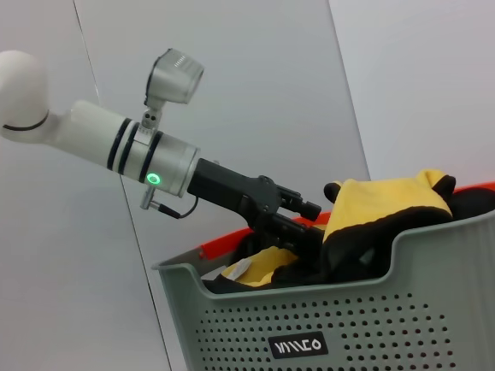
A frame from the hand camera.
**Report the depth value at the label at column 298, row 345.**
48.0 centimetres

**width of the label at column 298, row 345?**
2.1 centimetres

